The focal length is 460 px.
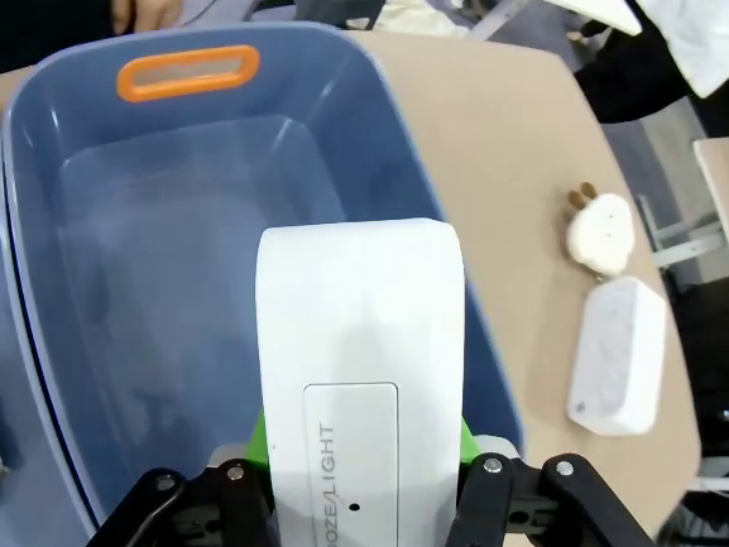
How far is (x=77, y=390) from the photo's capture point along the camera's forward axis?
0.167m

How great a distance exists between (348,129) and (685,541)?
2782mm

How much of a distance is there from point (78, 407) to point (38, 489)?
3.28 inches

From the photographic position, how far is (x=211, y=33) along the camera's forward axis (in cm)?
21.0

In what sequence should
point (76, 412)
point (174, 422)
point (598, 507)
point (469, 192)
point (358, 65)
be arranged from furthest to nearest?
point (469, 192)
point (358, 65)
point (174, 422)
point (76, 412)
point (598, 507)

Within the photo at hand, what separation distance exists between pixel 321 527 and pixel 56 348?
130 millimetres

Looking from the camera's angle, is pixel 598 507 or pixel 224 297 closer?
pixel 598 507

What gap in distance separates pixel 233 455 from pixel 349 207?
0.686ft

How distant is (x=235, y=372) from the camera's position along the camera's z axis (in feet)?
0.821

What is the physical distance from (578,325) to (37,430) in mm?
431

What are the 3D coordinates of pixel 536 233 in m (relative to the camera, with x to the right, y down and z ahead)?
(0.159, -0.038, 0.403)

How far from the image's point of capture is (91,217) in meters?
0.233

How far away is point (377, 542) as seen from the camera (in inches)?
3.91

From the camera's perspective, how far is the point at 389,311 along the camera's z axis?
0.097 meters

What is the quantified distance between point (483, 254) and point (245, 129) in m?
0.208

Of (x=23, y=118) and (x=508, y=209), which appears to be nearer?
(x=23, y=118)

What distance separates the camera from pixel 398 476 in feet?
0.323

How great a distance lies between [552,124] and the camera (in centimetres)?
47.1

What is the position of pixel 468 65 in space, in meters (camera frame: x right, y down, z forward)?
(0.107, -0.216, 0.432)

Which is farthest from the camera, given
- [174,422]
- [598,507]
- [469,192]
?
[469,192]

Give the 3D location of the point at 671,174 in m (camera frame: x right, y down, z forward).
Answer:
(2.055, -0.678, 2.545)

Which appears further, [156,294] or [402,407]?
[156,294]

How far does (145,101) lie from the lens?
0.228 meters
